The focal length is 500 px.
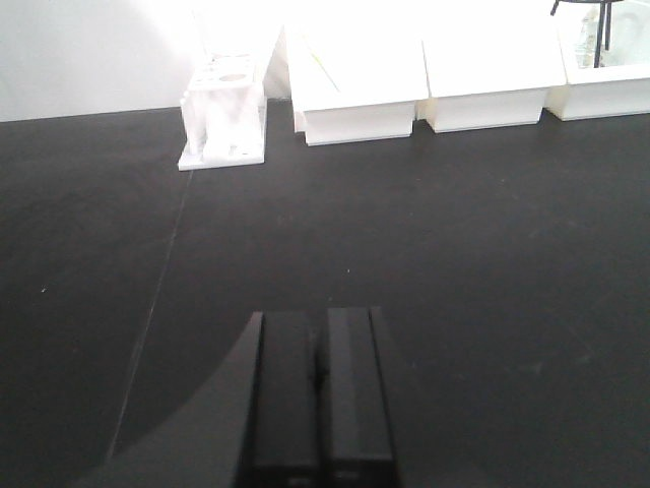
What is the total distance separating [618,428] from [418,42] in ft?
1.483

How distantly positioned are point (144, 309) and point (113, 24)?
0.516m

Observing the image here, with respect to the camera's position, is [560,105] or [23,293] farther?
[560,105]

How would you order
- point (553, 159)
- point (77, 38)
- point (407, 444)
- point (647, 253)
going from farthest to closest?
point (77, 38) → point (553, 159) → point (647, 253) → point (407, 444)

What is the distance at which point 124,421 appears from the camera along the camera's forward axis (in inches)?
11.72

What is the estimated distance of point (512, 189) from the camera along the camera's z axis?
49.2 centimetres

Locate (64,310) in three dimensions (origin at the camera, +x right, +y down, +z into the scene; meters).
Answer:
(-0.190, 0.068, 0.387)

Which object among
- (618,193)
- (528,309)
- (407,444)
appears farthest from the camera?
(618,193)

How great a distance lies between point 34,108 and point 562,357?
31.02 inches

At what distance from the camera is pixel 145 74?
766 millimetres

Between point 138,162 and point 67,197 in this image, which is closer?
point 67,197

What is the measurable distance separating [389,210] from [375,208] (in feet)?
0.046

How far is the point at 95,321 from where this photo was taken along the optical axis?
0.374 metres

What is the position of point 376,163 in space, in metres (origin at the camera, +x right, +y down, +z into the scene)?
(0.072, -0.066, 0.564)

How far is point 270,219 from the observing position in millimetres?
478

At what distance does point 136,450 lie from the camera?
68 millimetres

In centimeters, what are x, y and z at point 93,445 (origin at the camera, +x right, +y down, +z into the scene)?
(-12.3, 12.7, 28.5)

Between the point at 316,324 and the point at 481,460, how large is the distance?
0.449 feet

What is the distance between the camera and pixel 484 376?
0.305m

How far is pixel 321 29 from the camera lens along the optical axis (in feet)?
2.080

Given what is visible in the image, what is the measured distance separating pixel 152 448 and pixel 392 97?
547 mm

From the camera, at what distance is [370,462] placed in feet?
0.232

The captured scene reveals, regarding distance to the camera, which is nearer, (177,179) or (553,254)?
(553,254)
